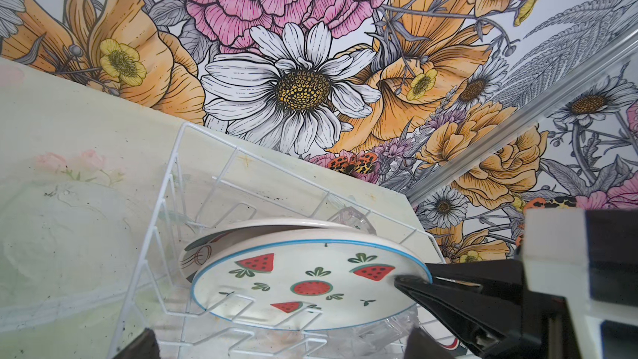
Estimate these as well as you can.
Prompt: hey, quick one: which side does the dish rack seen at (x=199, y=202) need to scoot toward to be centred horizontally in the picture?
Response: right

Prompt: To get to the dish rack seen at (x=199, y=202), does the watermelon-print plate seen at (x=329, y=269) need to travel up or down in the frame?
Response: up

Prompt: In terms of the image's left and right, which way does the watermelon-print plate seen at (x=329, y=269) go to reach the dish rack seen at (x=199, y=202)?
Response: left

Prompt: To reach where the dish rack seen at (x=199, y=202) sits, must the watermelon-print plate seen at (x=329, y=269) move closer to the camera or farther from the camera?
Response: farther

